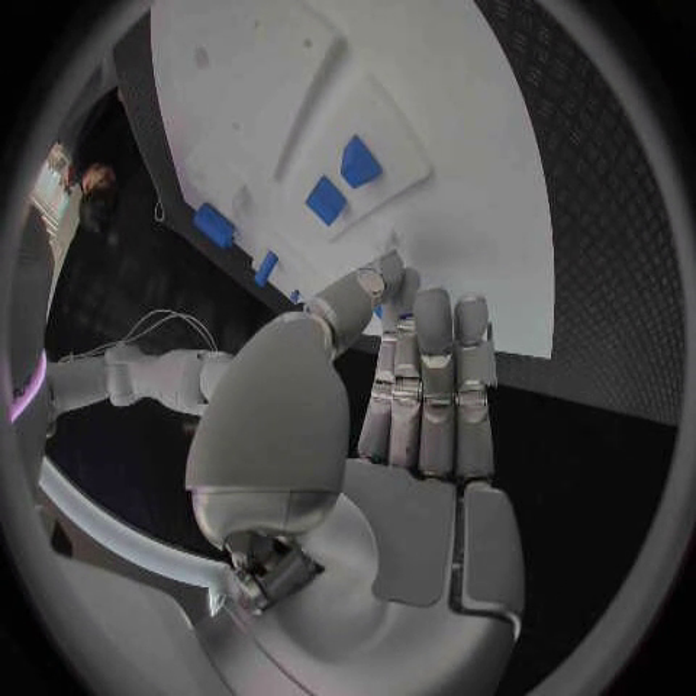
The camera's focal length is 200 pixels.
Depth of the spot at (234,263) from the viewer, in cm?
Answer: 42.4 cm
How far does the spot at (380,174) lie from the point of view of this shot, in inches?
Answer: 3.7 in
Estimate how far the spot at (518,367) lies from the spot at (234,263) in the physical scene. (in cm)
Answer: 57.9 cm
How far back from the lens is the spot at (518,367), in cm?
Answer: 18.5 cm
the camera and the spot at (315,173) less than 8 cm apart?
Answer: No
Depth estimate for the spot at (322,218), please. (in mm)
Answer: 121 mm
